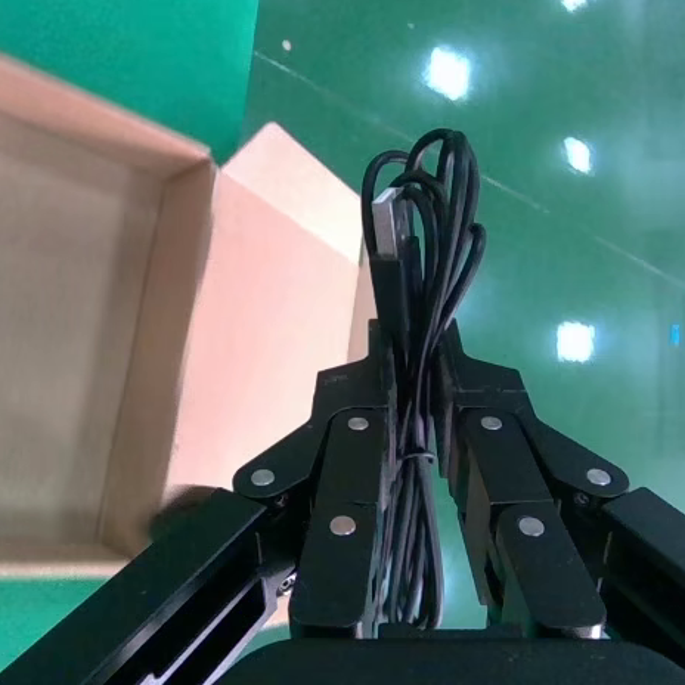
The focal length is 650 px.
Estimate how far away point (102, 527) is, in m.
0.363
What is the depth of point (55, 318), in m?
0.357
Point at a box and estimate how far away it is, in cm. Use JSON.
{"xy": [56, 304], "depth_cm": 35.9}
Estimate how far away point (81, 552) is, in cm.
32.7
